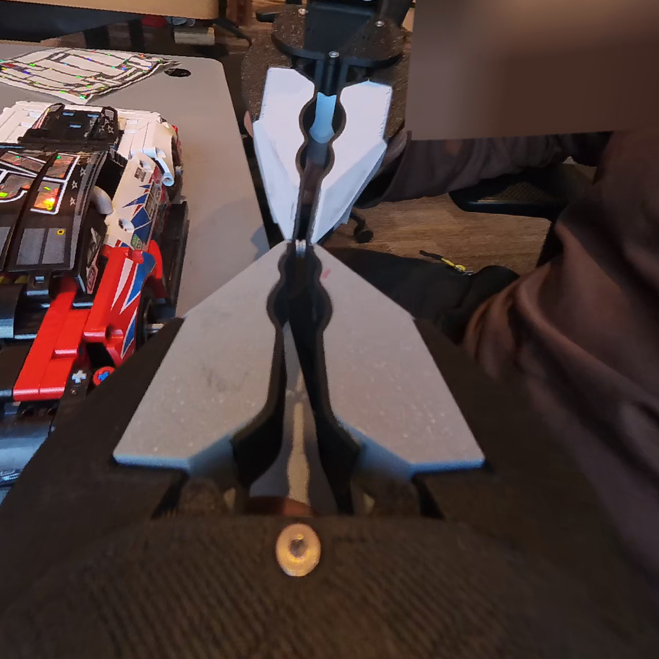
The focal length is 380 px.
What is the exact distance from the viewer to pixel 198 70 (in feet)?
1.574

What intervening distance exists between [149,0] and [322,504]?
633 mm

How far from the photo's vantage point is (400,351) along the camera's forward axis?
89 mm

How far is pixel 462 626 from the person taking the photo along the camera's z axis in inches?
1.94

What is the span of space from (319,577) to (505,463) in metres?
0.036

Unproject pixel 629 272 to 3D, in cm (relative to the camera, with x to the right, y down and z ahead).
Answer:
(16.7, -3.5, 22.5)

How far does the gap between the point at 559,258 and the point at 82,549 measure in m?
0.306

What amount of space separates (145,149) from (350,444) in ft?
0.815

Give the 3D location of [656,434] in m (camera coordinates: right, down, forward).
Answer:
(0.141, 0.043, 0.185)

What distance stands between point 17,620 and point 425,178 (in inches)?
13.19

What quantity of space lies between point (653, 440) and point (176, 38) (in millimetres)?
739

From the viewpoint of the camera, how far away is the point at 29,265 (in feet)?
0.468

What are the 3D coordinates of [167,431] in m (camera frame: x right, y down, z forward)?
(-0.029, 0.018, 0.069)

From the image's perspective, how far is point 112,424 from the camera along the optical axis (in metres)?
0.070

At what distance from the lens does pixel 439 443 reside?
0.072 m

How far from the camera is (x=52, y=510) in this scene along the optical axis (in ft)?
0.192

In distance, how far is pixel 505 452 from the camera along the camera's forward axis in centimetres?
7.1

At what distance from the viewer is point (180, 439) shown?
2.69 inches
